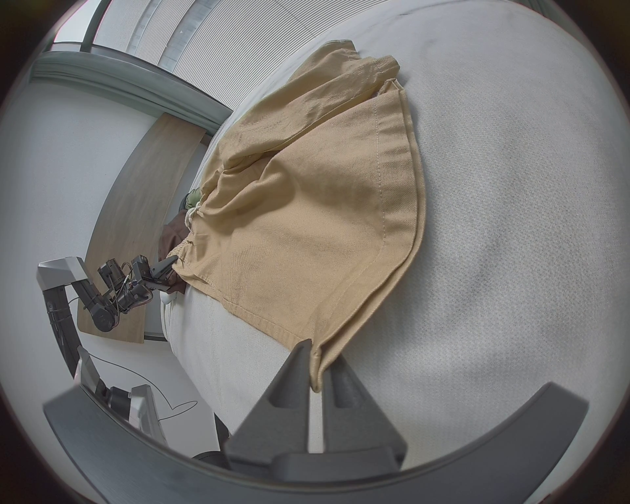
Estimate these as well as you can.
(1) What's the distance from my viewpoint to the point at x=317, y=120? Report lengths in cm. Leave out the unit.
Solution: 13.9
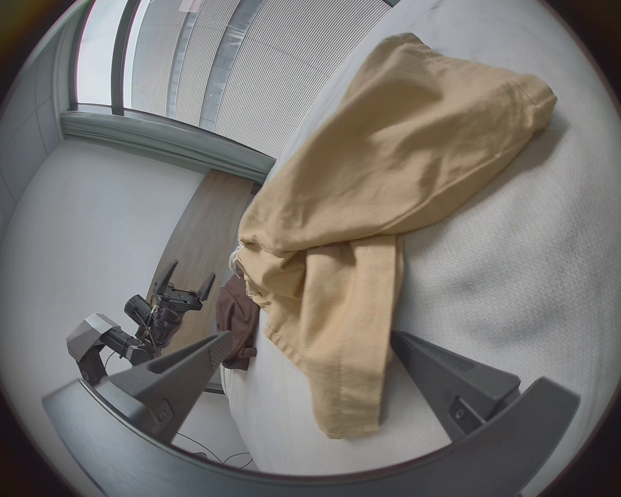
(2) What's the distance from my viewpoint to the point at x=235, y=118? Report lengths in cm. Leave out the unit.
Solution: 96.4
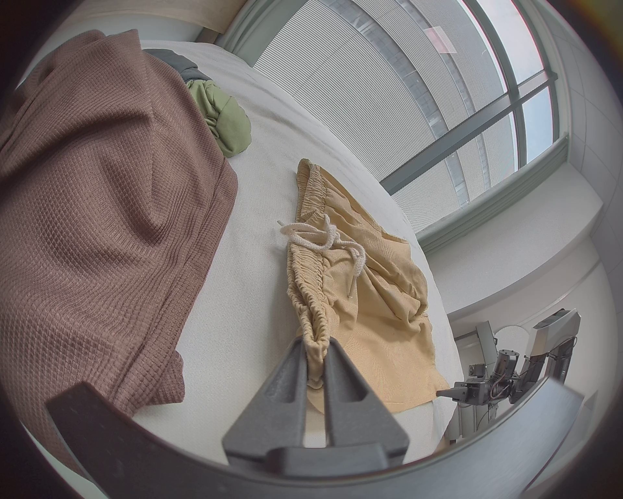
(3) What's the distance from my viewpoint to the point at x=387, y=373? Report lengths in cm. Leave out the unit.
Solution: 17.4
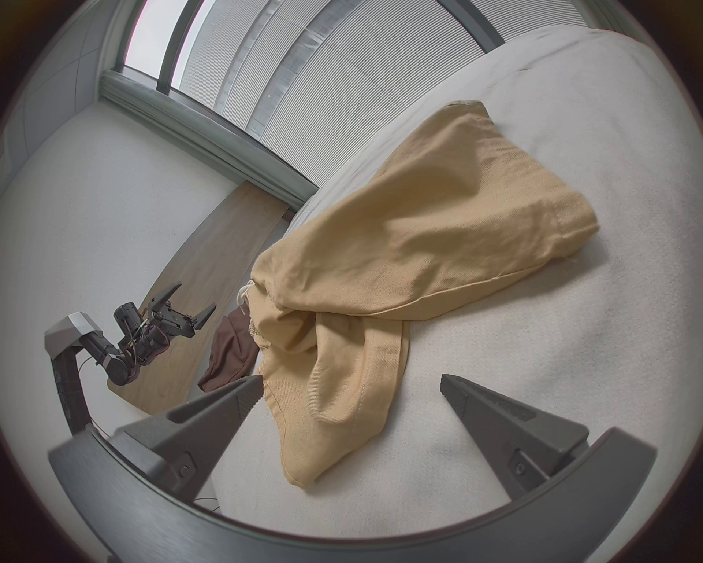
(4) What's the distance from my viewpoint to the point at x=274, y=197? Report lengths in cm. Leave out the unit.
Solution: 129.2
